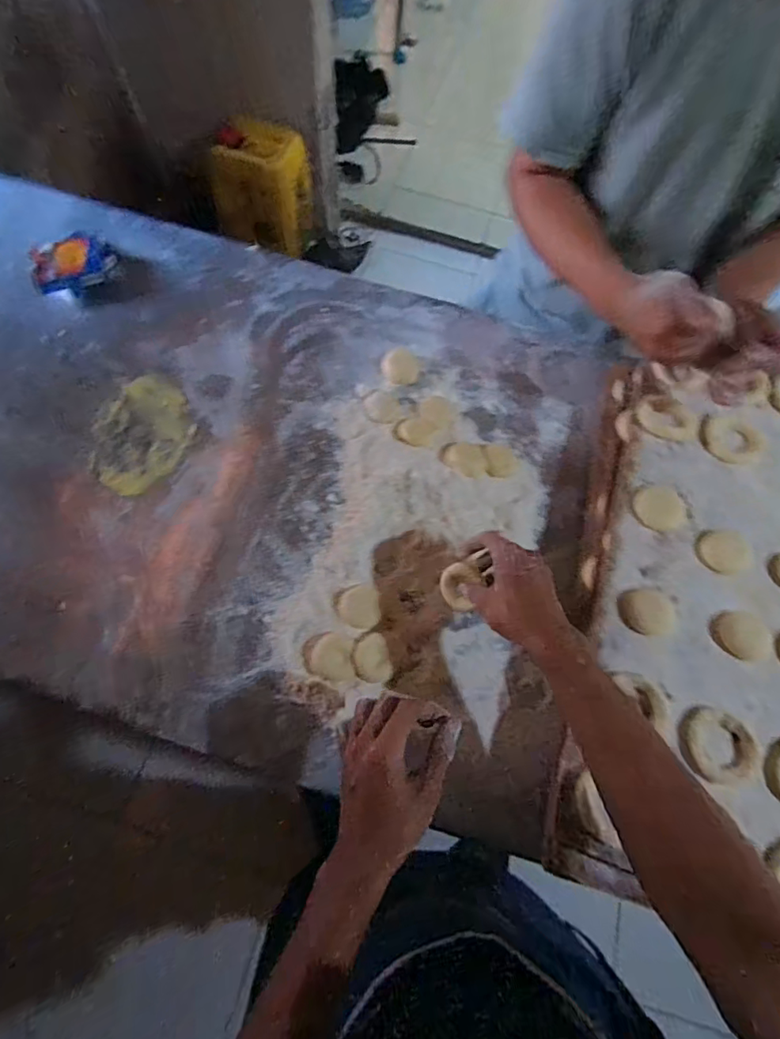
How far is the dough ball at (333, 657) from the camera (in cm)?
55.6
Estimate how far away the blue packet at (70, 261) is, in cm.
69.0
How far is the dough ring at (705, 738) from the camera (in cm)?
49.3
